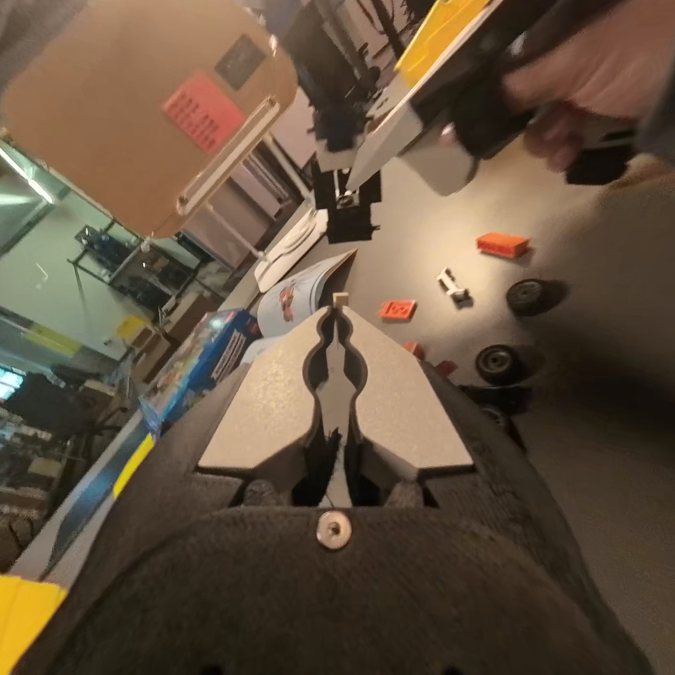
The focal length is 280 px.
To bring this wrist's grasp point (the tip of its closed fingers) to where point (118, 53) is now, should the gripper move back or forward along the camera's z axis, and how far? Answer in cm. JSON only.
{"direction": "forward", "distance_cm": 21.3}

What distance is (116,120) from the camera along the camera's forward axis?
0.373 metres

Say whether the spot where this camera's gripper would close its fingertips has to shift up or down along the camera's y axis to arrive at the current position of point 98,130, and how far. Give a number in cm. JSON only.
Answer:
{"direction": "up", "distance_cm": 25.4}

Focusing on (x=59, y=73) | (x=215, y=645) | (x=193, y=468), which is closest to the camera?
(x=215, y=645)

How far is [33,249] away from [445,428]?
289.94 inches

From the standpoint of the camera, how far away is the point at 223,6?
388mm

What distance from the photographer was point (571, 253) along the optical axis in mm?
164

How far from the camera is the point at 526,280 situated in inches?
6.37

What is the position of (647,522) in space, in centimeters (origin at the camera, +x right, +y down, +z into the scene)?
(10.2, 6.1, 9.3)

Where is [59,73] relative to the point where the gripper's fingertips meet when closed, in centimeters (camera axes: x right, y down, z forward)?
(-34.5, -31.3, 20.0)

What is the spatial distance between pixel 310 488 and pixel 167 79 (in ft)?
1.746

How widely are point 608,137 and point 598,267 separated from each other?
0.066 metres

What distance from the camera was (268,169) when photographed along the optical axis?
95.31 inches

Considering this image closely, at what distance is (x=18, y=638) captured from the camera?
0.175m

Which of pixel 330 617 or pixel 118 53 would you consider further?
pixel 118 53

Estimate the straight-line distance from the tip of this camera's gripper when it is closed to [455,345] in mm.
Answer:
82

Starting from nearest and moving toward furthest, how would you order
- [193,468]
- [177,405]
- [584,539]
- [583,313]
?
[193,468] < [584,539] < [583,313] < [177,405]

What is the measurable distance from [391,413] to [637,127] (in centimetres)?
19.1

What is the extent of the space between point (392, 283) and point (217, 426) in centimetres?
21.6

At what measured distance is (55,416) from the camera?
2.767 m

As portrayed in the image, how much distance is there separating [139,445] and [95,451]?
3894 millimetres

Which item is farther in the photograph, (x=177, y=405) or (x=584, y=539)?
(x=177, y=405)

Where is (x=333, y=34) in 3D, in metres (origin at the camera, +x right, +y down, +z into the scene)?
(-0.036, -2.483, 2.321)

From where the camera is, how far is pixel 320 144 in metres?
0.181

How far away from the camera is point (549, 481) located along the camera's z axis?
0.376 feet

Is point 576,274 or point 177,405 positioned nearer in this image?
point 576,274

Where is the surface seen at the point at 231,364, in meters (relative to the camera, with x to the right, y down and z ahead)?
(-0.130, 0.034, 0.349)
